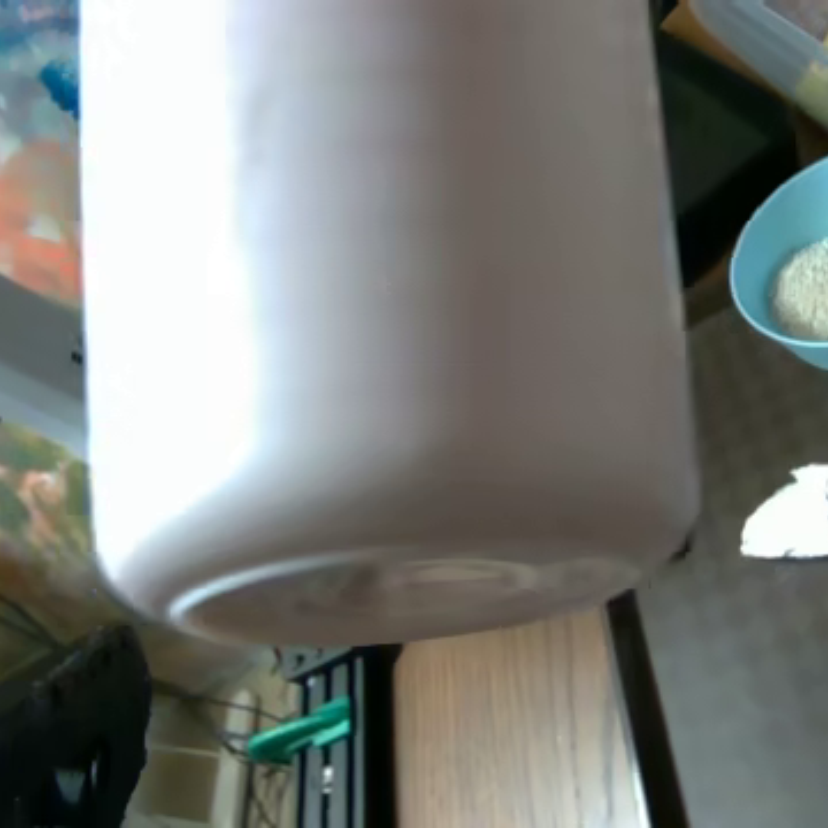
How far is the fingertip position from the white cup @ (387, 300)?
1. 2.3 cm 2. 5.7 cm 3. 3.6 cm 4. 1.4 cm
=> 2
